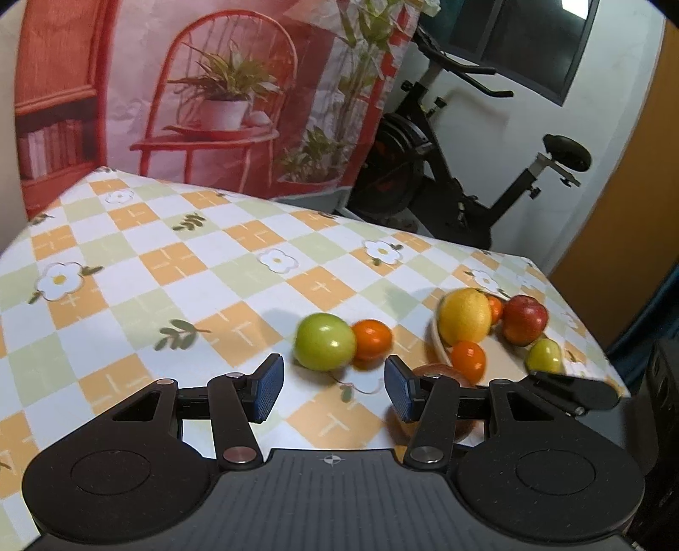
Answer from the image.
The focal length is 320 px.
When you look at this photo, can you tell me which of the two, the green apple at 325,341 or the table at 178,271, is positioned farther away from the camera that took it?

The table is farther.

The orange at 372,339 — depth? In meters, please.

It's 0.255 meters away.

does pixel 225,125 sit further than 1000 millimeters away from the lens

no

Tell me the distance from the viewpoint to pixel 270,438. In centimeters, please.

Pixel 270,438 sits about 19.4 centimeters away.

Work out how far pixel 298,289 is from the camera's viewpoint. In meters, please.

Looks like 0.317 meters.

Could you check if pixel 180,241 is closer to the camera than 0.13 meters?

no

